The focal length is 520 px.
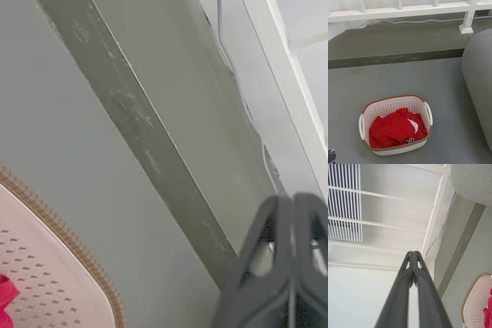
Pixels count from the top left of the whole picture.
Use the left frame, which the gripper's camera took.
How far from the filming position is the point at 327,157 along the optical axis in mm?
871

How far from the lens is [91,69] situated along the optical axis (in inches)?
30.00

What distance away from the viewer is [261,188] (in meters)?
1.047

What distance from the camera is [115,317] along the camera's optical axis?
513 mm

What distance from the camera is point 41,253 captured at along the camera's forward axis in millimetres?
498

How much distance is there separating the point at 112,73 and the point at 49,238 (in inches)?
13.19

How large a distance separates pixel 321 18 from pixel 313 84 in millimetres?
140

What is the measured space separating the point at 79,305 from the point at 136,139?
337 mm

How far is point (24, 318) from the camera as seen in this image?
55.8 cm

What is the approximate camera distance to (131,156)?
0.828m

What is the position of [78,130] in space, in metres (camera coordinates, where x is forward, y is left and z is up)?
(0.742, 0.113, 0.045)

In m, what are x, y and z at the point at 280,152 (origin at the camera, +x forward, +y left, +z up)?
(1.150, -0.261, 0.029)

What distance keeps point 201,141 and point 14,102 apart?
0.320m

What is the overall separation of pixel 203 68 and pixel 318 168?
0.275 meters

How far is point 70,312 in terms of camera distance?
532mm

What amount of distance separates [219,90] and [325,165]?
253 millimetres

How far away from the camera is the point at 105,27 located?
2.356 feet

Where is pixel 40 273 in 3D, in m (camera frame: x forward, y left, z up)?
(0.517, 0.114, -0.104)
